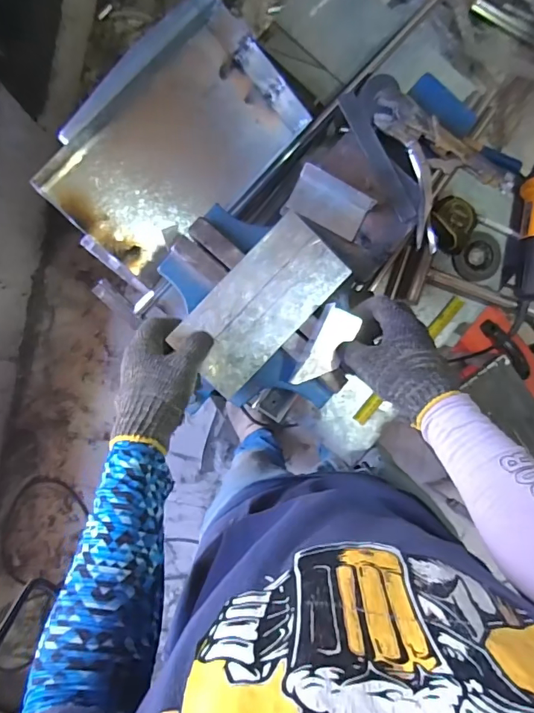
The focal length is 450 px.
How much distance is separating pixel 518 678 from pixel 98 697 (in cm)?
27.7

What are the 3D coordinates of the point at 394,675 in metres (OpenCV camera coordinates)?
(0.070, 0.174, 0.246)

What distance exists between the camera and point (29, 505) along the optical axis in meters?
1.23

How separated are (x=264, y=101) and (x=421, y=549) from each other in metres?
0.69

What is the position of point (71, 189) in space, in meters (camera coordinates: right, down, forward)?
(-0.284, -0.242, 0.655)

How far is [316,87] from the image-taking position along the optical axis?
0.76 metres

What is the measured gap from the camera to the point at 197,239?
0.51 m

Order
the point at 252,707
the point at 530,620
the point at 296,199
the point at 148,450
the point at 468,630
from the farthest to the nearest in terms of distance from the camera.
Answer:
the point at 296,199 → the point at 148,450 → the point at 530,620 → the point at 468,630 → the point at 252,707

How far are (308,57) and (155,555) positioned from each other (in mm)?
800

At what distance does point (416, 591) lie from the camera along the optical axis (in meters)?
0.31

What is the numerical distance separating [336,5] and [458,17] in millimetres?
349

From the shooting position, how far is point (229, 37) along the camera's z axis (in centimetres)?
67.6

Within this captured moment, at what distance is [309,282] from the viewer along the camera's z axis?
0.52 m

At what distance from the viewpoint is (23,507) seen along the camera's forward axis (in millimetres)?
1223

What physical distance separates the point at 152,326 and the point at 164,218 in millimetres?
288

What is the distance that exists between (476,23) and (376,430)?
127.9 cm

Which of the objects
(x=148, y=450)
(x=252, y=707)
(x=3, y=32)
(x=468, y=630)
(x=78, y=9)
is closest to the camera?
(x=252, y=707)

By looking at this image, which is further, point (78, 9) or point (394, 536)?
point (78, 9)

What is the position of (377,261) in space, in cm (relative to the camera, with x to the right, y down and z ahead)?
(14.8, -12.7, 60.3)

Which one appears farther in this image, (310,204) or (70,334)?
(70,334)

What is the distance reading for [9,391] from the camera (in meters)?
1.19

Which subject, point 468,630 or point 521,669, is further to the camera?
point 468,630

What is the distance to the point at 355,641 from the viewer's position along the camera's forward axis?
26.6 centimetres
